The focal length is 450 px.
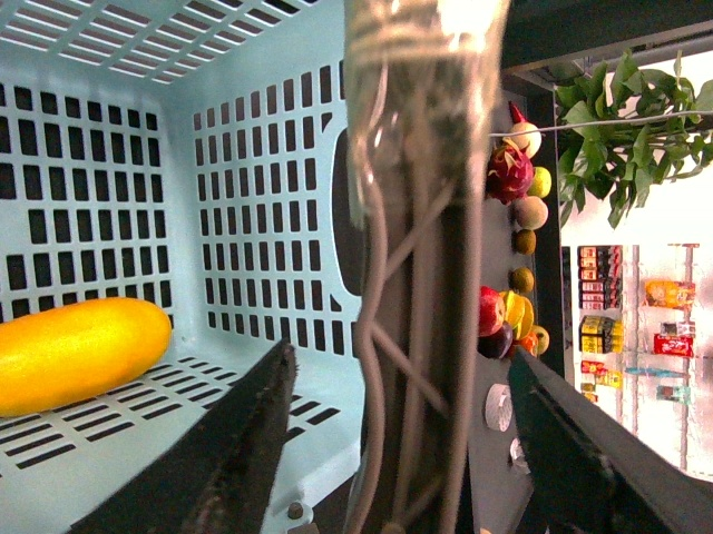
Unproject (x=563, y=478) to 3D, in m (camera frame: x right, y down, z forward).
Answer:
(0.036, 0.036, 0.078)

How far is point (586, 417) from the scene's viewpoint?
2.94 inches

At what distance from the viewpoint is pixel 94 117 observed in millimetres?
301

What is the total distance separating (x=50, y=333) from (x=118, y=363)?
0.130 ft

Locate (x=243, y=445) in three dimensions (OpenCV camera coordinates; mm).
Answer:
(-18, 27, 70)

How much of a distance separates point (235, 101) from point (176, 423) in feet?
0.725

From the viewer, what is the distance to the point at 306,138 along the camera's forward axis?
297 millimetres

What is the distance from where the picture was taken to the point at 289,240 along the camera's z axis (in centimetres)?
31.5

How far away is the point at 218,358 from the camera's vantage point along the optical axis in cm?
35.6

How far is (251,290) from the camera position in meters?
0.338

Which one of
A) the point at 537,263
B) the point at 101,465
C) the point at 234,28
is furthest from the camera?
the point at 537,263

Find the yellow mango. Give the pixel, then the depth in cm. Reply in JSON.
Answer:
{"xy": [72, 356], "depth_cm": 24.3}

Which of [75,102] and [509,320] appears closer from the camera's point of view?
[75,102]

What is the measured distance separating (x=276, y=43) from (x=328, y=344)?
201 millimetres

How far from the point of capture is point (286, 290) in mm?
322

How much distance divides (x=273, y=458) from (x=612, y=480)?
0.059 m

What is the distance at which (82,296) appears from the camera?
29.9 centimetres

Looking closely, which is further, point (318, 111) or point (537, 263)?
point (537, 263)
